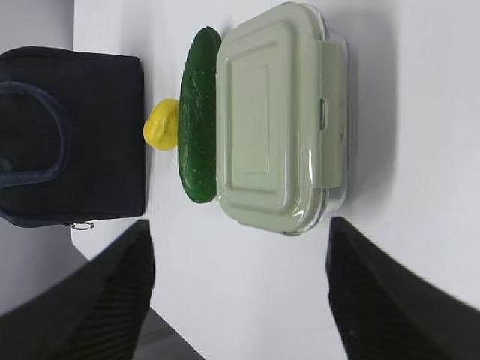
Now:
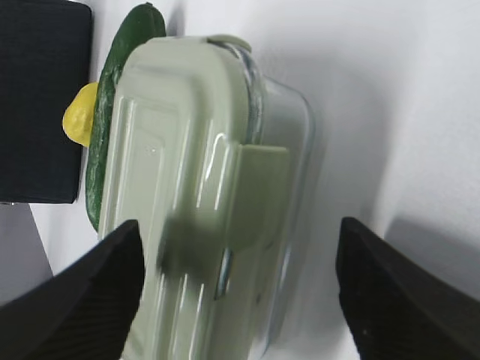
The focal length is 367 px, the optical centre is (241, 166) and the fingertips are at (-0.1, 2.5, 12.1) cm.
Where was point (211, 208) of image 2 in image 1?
[310, 78]
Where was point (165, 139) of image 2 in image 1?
[267, 64]
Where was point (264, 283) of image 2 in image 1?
[342, 129]
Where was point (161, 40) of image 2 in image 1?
[249, 19]
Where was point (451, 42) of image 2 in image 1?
out of view
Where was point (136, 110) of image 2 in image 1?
[238, 63]
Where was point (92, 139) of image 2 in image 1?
[181, 125]
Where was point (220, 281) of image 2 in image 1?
[321, 118]
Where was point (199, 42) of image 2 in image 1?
[281, 5]
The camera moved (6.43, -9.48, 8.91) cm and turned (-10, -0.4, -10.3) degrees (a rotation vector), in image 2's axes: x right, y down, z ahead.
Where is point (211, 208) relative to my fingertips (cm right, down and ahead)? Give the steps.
In image 1: (310, 78)
Lens distortion: small
Without the rotation = (310, 78) rotated by (10, 0.4, 10.3) degrees = (338, 22)
Parallax in y = 22 - 208 = -186 px
Pixels from centre = 22 - 166 = -144 px
Depth = (focal length × move down - pixels from centre × move ahead) / parallax = (367 × (-9.48) - (-144) × 8.91) / (-186) = (-3479.16 - (-1283.04)) / (-186) = -2196.12 / (-186) = 11.8 cm
Right of the camera = (x - centre x) × depth / focal length = (211 - 241) × 11.8 / 367 = -1.0 cm
Down from the camera = (y - centre y) × depth / focal length = (208 - 166) × 11.8 / 367 = 1.4 cm
Offset = (right, down, depth) - fingertips = (-1.0, 1.4, 11.8) - (-0.1, 2.5, 12.1) = (-0.9, -1.1, -0.3) cm
Would closing now pinch that exact spot? maybe
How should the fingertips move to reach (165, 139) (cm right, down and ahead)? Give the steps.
In image 1: (267, 64)
Lens distortion: small
Without the rotation = (267, 64) rotated by (10, 0.4, 10.3) degrees = (296, -2)
Parallax in y = -2 - 139 = -141 px
Pixels from centre = -2 - 166 = -168 px
Depth = (focal length × move down - pixels from centre × move ahead) / parallax = (367 × (-9.48) - (-168) × 8.91) / (-141) = (-3479.16 - (-1496.88)) / (-141) = -1982.28 / (-141) = 14.1 cm
Right of the camera = (x - centre x) × depth / focal length = (165 - 241) × 14.1 / 367 = -2.9 cm
Down from the camera = (y - centre y) × depth / focal length = (139 - 166) × 14.1 / 367 = -1.0 cm
Offset = (right, down, depth) - fingertips = (-2.9, -1.0, 14.1) - (-0.1, 2.5, 12.1) = (-2.8, -3.5, 2.0) cm
Would closing now pinch that exact spot? no
